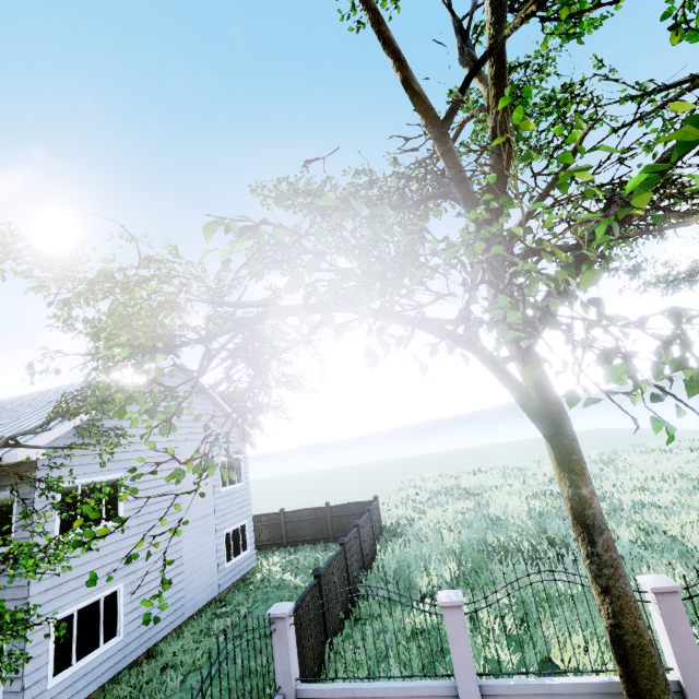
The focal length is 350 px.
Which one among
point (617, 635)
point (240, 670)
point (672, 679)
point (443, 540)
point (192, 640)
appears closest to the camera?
point (617, 635)

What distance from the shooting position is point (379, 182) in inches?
354

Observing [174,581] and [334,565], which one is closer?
[334,565]

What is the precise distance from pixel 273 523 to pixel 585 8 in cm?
2224

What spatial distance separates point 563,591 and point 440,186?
37.5 feet

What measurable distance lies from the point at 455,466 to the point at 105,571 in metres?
42.2

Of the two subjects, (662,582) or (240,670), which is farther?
(240,670)

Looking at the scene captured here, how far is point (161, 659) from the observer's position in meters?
10.0

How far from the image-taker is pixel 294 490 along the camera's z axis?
157ft

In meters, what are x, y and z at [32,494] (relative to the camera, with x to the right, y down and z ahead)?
(-7.60, 3.46, 8.37)

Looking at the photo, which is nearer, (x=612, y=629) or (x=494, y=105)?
(x=612, y=629)

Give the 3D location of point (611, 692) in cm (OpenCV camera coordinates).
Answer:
(409, 537, 547)

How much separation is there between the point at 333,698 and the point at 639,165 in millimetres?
12567

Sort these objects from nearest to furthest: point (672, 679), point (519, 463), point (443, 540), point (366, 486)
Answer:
1. point (672, 679)
2. point (443, 540)
3. point (519, 463)
4. point (366, 486)

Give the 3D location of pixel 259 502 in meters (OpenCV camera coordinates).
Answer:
(-10.76, 18.32, 41.72)

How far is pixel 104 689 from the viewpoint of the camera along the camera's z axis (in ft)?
29.5

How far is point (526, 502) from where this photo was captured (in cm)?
2005

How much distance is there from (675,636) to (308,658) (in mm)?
6798

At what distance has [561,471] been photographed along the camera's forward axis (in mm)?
5621

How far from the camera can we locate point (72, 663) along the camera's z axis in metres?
8.44

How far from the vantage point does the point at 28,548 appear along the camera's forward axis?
3.35 meters

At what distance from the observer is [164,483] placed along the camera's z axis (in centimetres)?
1226

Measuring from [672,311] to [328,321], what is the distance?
251 centimetres
